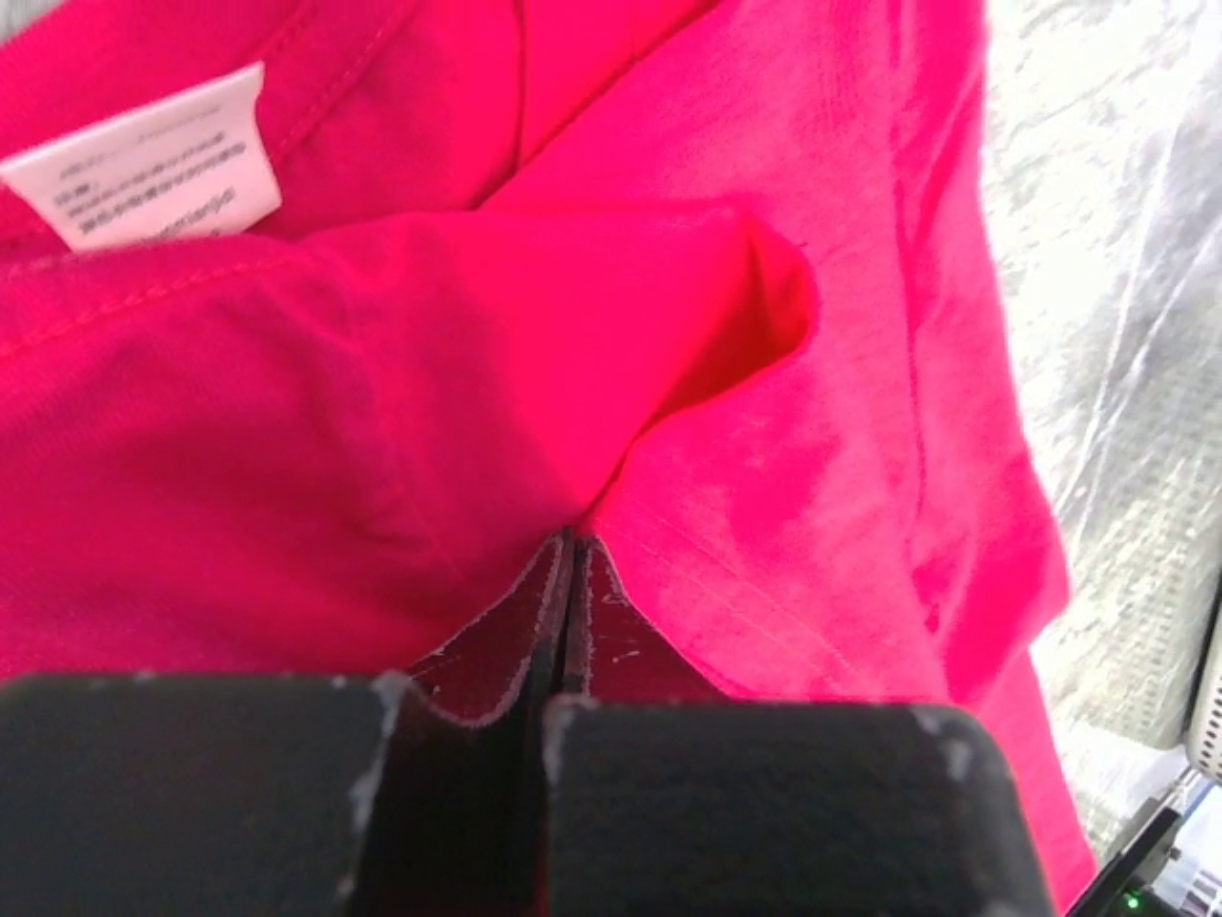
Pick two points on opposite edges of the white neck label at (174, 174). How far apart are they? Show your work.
Real size ≈ 2.7 cm
Endpoints: (48, 224), (260, 141)
Size in the image = sqrt((260 - 48)^2 + (224 - 141)^2) = 228 px
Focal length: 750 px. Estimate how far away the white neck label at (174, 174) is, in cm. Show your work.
Distance = focal length * real size / size in the image = 750 * 2.7 / 228 = 8.9 cm
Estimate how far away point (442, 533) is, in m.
0.135
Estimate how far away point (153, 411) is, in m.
0.103
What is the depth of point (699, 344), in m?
0.154
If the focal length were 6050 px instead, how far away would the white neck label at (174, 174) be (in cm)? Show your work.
Distance = focal length * real size / size in the image = 6050 * 2.7 / 228 = 71.6 cm
